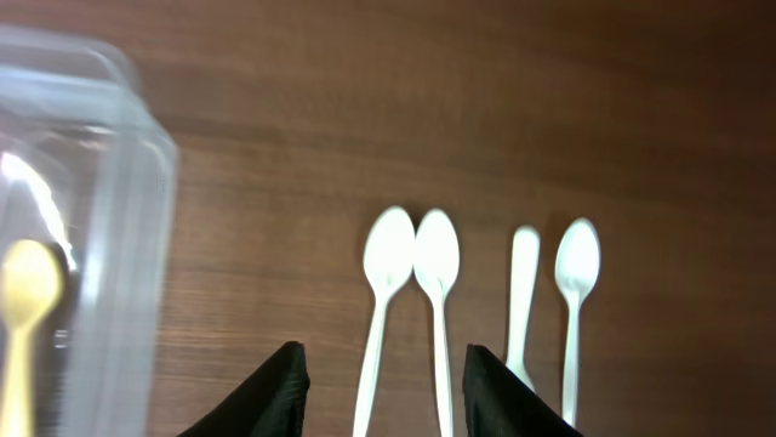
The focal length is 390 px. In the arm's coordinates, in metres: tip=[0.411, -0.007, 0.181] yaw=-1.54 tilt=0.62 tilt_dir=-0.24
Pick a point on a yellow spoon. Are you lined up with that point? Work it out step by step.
Yellow spoon: pixel (30, 290)
Going straight down, the gripper lands at: (334, 307)
Gap right in the image ≈ -0.194 m
Gap up in the image ≈ 0.012 m
Image right, in the arm's axes = (cos(yaw), sin(yaw)) = (cos(-1.54), sin(-1.54)) = (0.031, -1.000)
Image up, in the arm's axes = (-sin(yaw), cos(yaw)) = (1.000, 0.031)
Move = gap right * image right + gap up * image up = -0.194 * (0.031, -1.000) + 0.012 * (1.000, 0.031) = (0.006, 0.194) m
New position = tip + move = (0.411, -0.007) + (0.006, 0.194) = (0.417, 0.187) m
Distance to move = sqrt(0.006^2 + 0.194^2) = 0.194 m
Lined up (within 0.02 m)? 0.194 >= 0.02, so no
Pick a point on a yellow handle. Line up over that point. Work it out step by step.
Yellow handle: pixel (22, 418)
Going straight down, the gripper lands at: (334, 307)
Gap right in the image ≈ -0.190 m
Gap up in the image ≈ -0.065 m
Image right, in the arm's axes = (cos(yaw), sin(yaw)) = (cos(-1.54), sin(-1.54)) = (0.031, -1.000)
Image up, in the arm's axes = (-sin(yaw), cos(yaw)) = (1.000, 0.031)
Move = gap right * image right + gap up * image up = -0.190 * (0.031, -1.000) + (-0.065) * (1.000, 0.031) = (-0.071, 0.188) m
New position = tip + move = (0.411, -0.007) + (-0.071, 0.188) = (0.340, 0.181) m
Distance to move = sqrt((-0.071)^2 + 0.188^2) = 0.201 m
Already lined up (within 0.02 m)? 0.201 >= 0.02, so no
